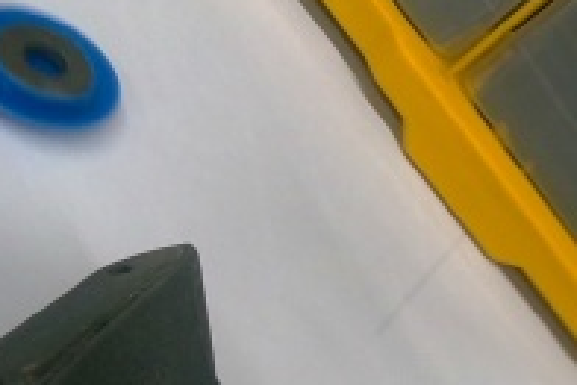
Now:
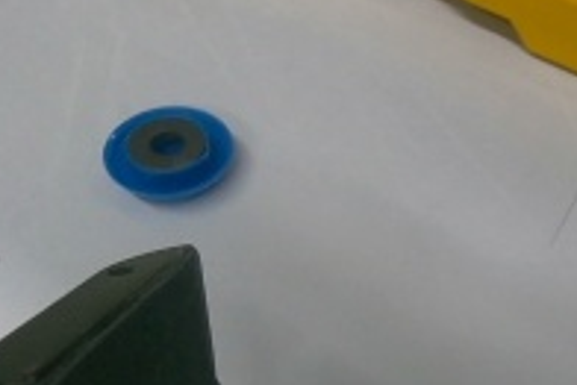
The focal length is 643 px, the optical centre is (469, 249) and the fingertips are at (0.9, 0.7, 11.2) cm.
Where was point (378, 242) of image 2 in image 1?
[228, 269]
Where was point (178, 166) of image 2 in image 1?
[48, 91]
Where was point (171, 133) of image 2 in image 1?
[53, 52]
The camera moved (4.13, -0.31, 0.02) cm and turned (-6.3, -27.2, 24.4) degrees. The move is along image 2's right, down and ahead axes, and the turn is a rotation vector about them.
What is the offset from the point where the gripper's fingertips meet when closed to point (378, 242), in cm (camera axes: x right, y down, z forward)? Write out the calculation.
In image 1: (228, 269)
Lens distortion: small
Corrected for the turn = (228, 269) rotated by (6.3, 27.2, -24.4) degrees = (549, 229)
Shift in x = 549 - 378 = 171 px
Pixels from centre = 549 - 469 = 80 px
Depth = (focal length * move right - pixels from centre * move ahead) / shift = (643 * 4.13 - 80 * 0.02) / 171 = (2655.59 - 1.6) / 171 = 2653.99 / 171 = 15.5 cm
Right of the camera = (x - centre x) * depth / focal length = (378 - 469) * 15.5 / 643 = -2.2 cm
Down from the camera = (y - centre y) * depth / focal length = (242 - 249) * 15.5 / 643 = -0.2 cm
Offset = (right, down, depth) - fingertips = (-2.2, -0.2, 15.5) - (0.9, 0.7, 11.2) = (-3.1, -0.9, 4.3) cm
Between the fingers? no
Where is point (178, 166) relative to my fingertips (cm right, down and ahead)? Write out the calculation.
In image 1: (48, 91)
Lens distortion: small
Corrected for the turn = (48, 91) rotated by (6.3, 27.2, -24.4) degrees = (355, 152)
Shift in x = 355 - 178 = 177 px
Pixels from centre = 355 - 469 = -114 px
Depth = (focal length * move right - pixels from centre * move ahead) / shift = (643 * 4.13 - (-114) * 0.02) / 177 = (2655.59 - (-2.28)) / 177 = 2657.87 / 177 = 15.0 cm
Right of the camera = (x - centre x) * depth / focal length = (178 - 469) * 15.0 / 643 = -6.8 cm
Down from the camera = (y - centre y) * depth / focal length = (166 - 249) * 15.0 / 643 = -1.9 cm
Offset = (right, down, depth) - fingertips = (-6.8, -1.9, 15.0) - (0.9, 0.7, 11.2) = (-7.7, -2.6, 3.8) cm
Between the fingers? no
